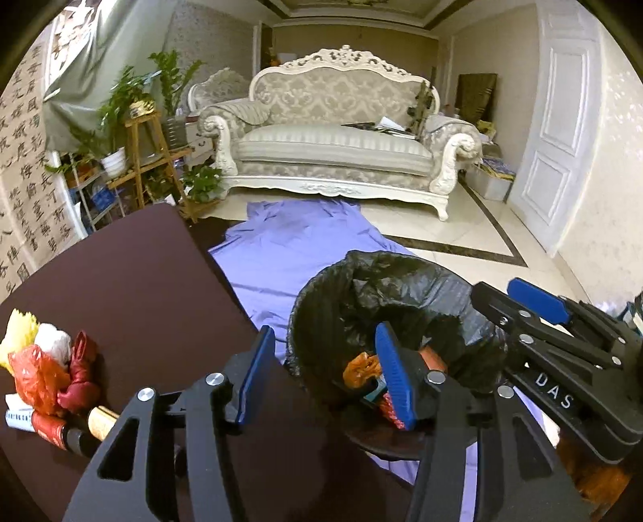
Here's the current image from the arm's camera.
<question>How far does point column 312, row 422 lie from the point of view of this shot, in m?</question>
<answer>0.12m</answer>
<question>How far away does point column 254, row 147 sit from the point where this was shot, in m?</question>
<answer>1.36m</answer>
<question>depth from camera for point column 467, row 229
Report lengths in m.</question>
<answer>1.48m</answer>
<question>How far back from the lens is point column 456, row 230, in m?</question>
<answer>1.46m</answer>
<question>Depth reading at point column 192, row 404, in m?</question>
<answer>0.06m</answer>
